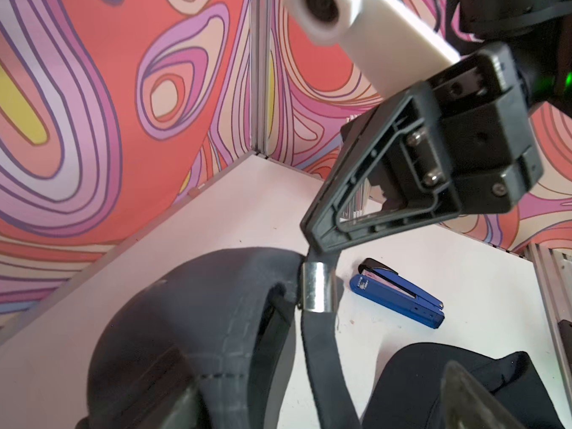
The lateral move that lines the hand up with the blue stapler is 8.8 cm to the right.
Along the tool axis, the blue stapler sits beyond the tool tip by 30.8 cm.
